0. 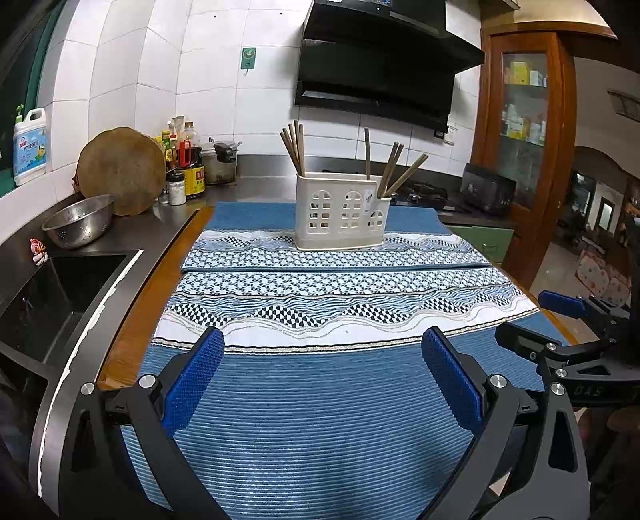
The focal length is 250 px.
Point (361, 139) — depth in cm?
That's 122.2 centimetres.
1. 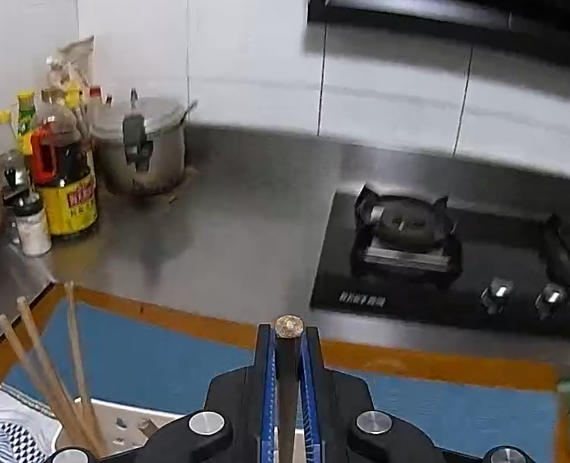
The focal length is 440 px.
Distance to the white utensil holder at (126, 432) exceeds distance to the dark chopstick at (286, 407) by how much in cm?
Something like 19.5 centimetres.
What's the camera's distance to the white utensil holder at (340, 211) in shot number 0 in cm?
The camera is 45.9 centimetres from the white utensil holder at (340, 211) in shot number 0.
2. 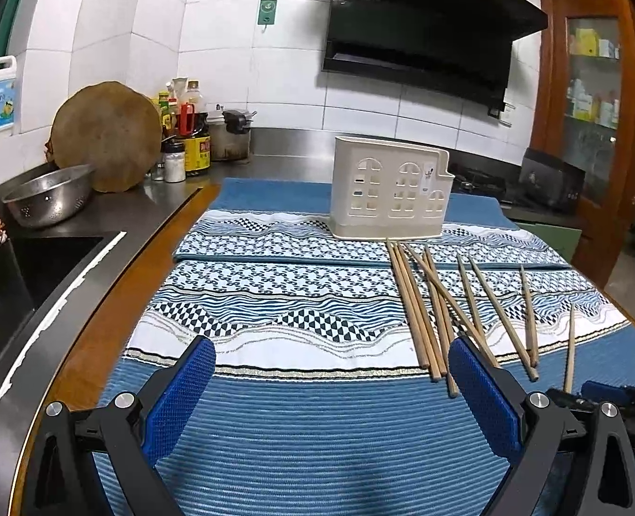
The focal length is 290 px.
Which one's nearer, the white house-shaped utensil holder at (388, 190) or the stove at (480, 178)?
It's the white house-shaped utensil holder.
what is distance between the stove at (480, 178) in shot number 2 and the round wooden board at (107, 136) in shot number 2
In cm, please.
Straight line: 129.8 centimetres.
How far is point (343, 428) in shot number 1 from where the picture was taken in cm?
Roughly 8.2 centimetres from the viewpoint.
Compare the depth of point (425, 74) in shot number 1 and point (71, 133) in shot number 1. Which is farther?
Point (425, 74) in shot number 1 is deeper.
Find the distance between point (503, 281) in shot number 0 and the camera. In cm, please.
About 44.4 centimetres from the camera.
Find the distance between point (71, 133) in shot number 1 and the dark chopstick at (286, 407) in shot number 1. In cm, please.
I get 75.9 centimetres.
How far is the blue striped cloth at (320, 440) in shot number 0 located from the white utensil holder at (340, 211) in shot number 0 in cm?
~37.8 centimetres
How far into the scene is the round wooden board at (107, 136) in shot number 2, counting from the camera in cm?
The round wooden board at (107, 136) in shot number 2 sits about 55.6 centimetres away.
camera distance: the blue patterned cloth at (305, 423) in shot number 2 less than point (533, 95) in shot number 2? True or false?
true
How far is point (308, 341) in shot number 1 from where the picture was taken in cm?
Estimated at 11.4 centimetres.
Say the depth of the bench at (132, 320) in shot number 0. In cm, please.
Somewhere near 27.1 centimetres.
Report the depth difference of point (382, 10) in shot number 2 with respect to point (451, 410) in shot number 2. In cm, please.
65.0 centimetres behind.
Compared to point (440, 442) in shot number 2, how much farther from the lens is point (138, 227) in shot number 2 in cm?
I'd say 29.7 centimetres.
